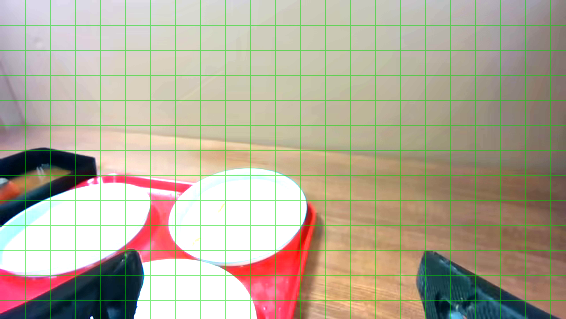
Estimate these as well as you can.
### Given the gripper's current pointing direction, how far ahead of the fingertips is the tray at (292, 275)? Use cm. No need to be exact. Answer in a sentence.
The forward offset of the tray at (292, 275) from the gripper's fingertips along the gripper's axis is 16 centimetres.

